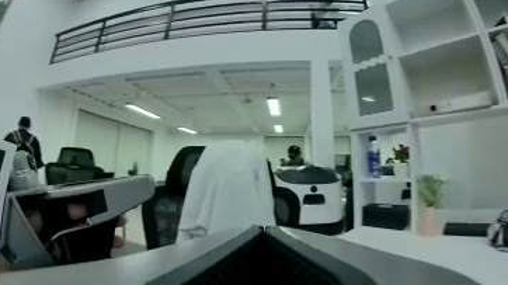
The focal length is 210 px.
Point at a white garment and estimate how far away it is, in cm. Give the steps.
Location: (230, 187)
Endpoints: (186, 194), (269, 180)
Size in pixels = √((269 - 186)² + (194 - 180)²) = 84 px
Actual size ≈ 25.1 cm
Depth = focal length · actual size / size in pixels = 210 · 25.1 / 84 = 62.8 cm
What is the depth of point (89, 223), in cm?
12.4
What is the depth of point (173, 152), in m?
5.457
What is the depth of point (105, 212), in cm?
13.8
